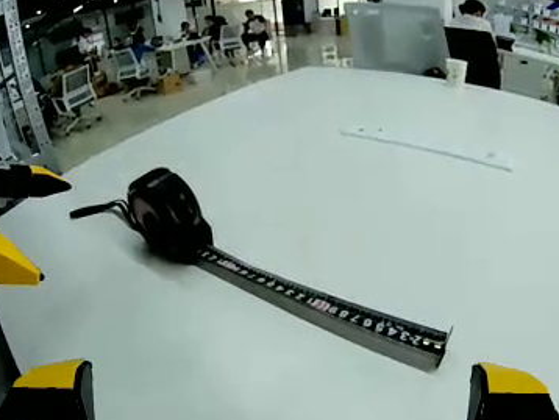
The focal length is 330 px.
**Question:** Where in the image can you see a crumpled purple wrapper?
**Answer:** I can't see the crumpled purple wrapper here.

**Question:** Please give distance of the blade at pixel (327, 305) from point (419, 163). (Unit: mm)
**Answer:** It's about 291 millimetres.

